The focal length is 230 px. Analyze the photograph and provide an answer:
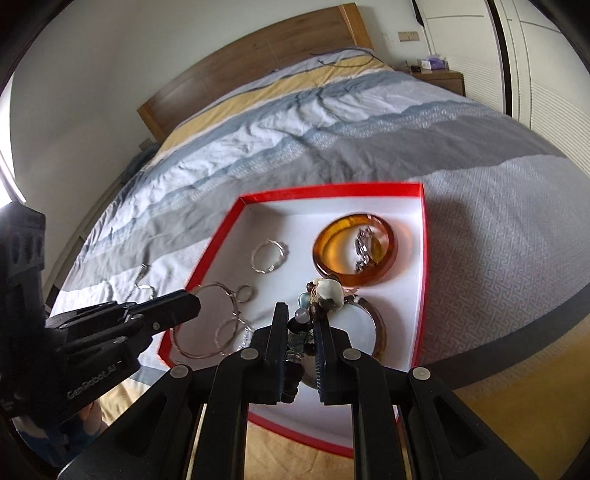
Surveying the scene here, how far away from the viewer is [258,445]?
0.402 feet

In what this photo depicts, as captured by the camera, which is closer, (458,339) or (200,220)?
(458,339)

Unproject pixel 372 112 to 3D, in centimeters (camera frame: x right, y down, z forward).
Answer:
(15.7, -30.3, 41.1)

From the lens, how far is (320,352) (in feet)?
0.269

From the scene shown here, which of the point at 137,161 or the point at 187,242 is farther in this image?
the point at 137,161

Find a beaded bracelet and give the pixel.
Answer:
(325, 292)

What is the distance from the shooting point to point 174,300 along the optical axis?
134mm

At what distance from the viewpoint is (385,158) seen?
0.263 m

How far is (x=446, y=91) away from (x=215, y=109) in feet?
3.911

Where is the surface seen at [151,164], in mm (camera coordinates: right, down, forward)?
(-972, -565, 1170)

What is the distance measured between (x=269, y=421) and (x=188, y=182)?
573 millimetres

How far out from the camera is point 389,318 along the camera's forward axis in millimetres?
151

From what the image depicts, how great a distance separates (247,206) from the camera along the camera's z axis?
0.876 feet

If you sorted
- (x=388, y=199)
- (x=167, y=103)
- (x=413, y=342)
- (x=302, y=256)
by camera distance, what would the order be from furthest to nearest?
(x=167, y=103) > (x=302, y=256) > (x=388, y=199) > (x=413, y=342)

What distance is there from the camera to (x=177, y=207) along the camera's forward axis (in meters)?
0.440

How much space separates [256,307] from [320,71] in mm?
1238

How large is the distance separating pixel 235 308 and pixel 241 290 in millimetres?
19

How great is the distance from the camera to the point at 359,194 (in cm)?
20.3
